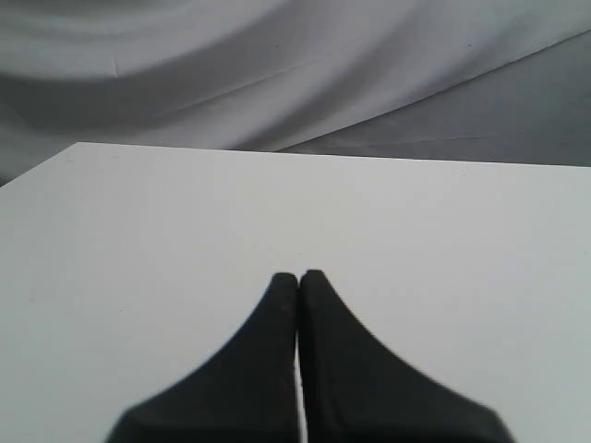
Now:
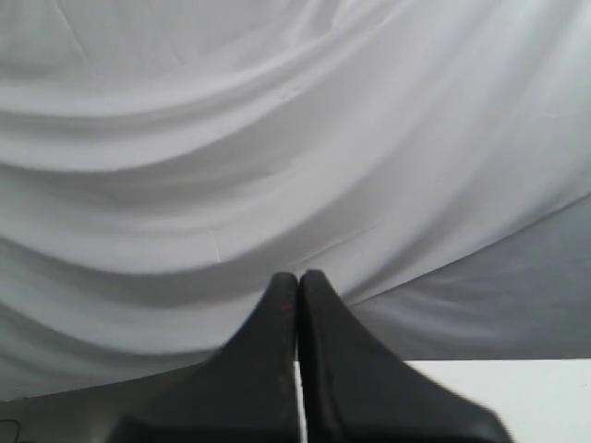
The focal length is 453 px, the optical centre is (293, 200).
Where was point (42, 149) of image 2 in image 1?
out of view
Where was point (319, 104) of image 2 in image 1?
out of view
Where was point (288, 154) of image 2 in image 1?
out of view
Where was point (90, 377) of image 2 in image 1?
out of view
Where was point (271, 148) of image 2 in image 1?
out of view
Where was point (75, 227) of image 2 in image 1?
out of view
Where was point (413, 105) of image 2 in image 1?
out of view
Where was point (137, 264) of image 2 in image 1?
out of view
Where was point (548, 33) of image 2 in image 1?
out of view
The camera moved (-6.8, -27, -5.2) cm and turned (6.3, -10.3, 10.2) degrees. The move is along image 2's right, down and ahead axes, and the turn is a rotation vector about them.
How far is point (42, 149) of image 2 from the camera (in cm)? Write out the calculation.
Same point in image 1: out of view, so can't triangulate
Depth by eye ≈ 55.3 cm
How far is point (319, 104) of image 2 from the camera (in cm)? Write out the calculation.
Same point in image 1: out of view, so can't triangulate
Depth by eye ≈ 54.2 cm
